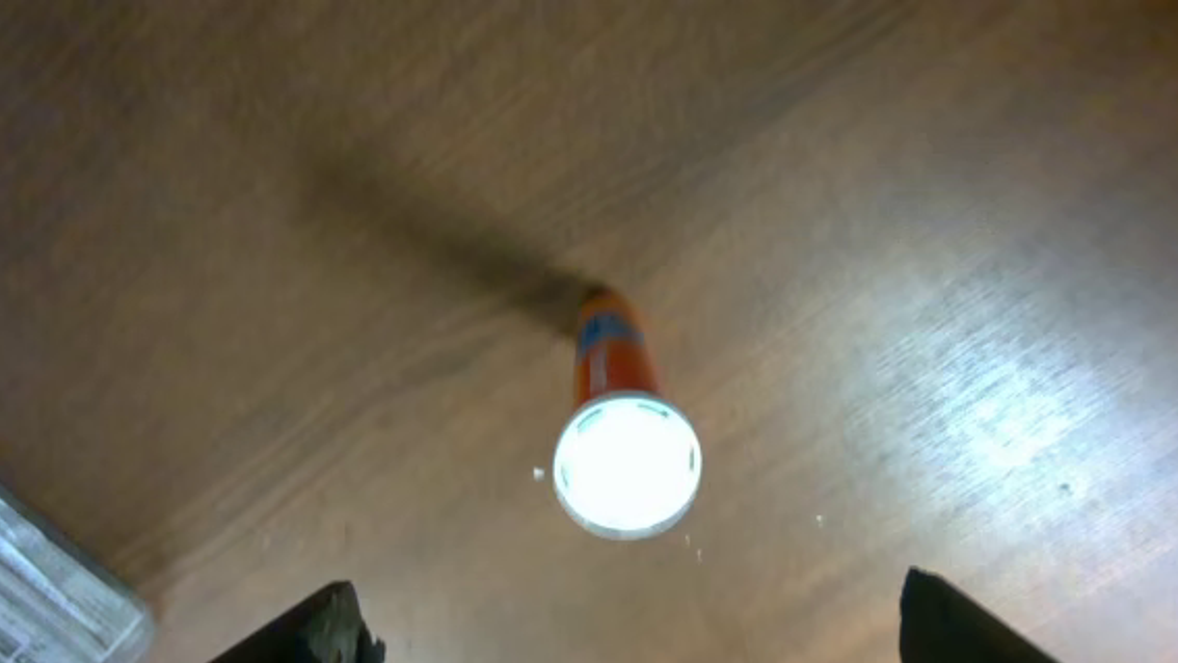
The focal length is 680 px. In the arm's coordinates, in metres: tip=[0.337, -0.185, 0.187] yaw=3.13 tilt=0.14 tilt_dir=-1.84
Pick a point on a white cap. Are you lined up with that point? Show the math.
White cap: pixel (626, 468)
Where the gripper would land: (596, 445)
Error right in the image ≈ 0.007 m
Error up in the image ≈ -0.006 m
Image right, in the arm's axes = (cos(yaw), sin(yaw)) = (cos(3.13), sin(3.13)) = (-1.000, 0.012)
Image up, in the arm's axes = (-sin(yaw), cos(yaw)) = (-0.012, -1.000)
Move = error right * image right + error up * image up = 0.007 * (-1.000, 0.012) + (-0.006) * (-0.012, -1.000) = (-0.007, 0.006) m
New position = tip + move = (0.337, -0.185) + (-0.007, 0.006) = (0.330, -0.179) m
Distance to move = sqrt((-0.007)^2 + 0.006^2) = 0.009 m
Lined up (within 0.02 m)? 0.009 < 0.02, so yes
